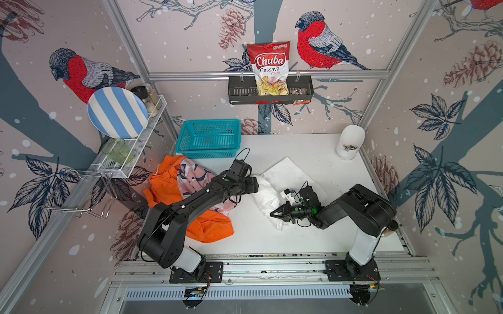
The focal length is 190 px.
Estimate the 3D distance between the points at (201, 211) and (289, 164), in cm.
65.2
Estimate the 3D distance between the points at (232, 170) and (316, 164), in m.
0.581
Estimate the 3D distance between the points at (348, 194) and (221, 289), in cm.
58.8
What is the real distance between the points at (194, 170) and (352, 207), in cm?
75.9
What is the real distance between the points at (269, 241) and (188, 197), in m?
0.465
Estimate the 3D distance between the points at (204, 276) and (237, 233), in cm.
20.1
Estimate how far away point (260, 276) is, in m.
0.744
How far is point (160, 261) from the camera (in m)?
0.430
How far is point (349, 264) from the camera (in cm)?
66.2
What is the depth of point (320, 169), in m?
1.074
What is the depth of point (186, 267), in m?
0.591
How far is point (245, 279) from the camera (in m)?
0.740
